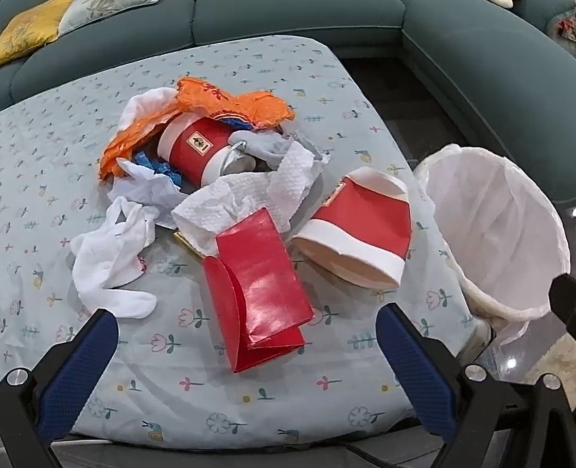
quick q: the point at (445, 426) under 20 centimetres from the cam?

yes

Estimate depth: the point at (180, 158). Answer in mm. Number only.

289

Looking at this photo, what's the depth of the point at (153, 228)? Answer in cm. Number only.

25.9

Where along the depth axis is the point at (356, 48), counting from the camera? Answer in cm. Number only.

91.9

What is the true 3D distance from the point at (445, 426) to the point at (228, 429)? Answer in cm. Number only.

16.8

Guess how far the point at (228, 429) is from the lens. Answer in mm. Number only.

185

